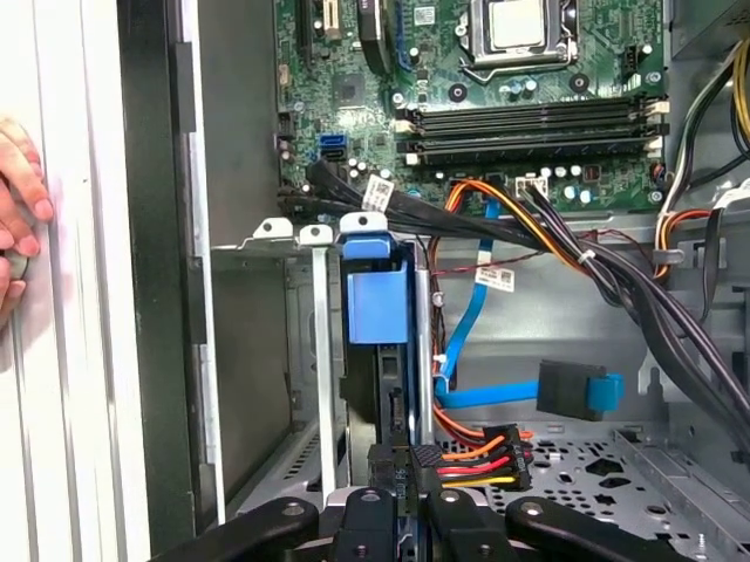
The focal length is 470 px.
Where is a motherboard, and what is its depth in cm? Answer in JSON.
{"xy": [423, 94], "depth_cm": 30.3}
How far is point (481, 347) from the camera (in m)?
0.32
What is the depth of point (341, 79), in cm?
30.9
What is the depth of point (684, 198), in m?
0.29
